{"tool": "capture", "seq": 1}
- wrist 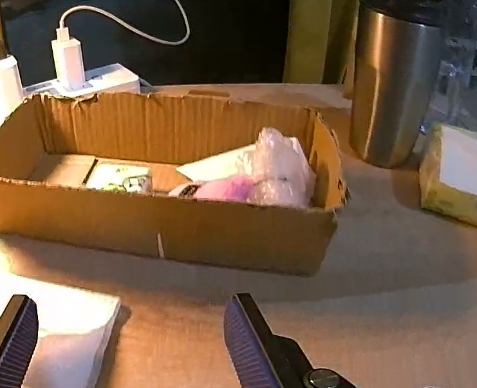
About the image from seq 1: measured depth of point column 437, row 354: 23 cm.
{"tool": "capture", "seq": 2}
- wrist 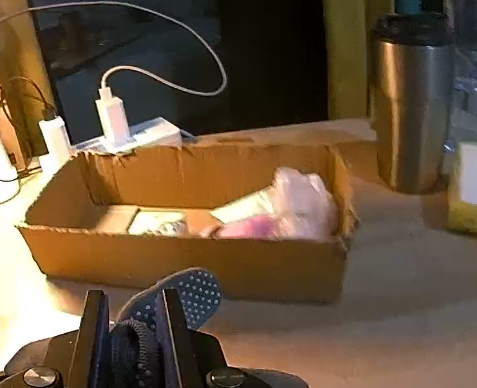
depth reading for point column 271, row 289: 28 cm.
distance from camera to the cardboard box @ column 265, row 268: 26 cm.
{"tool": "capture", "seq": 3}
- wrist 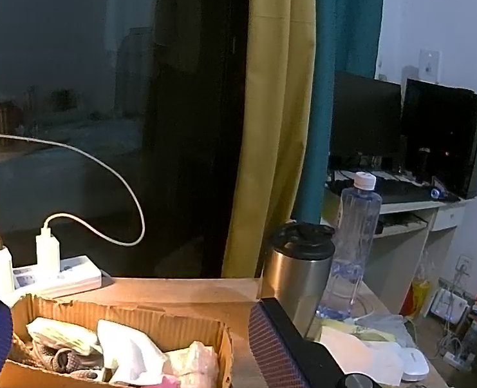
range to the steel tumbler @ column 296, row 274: 47 cm.
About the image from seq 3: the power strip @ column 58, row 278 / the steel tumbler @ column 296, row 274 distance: 36 cm.
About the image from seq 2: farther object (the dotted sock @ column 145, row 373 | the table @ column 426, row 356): The table.
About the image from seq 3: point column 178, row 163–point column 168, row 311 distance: 62 cm.
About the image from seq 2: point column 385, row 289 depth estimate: 29 cm.
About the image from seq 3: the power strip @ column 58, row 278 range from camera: 56 cm.
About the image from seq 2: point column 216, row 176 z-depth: 37 cm.
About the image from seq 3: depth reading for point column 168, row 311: 58 cm.
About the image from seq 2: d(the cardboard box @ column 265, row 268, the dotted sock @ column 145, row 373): 17 cm.
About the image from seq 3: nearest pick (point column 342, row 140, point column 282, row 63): Point column 282, row 63.
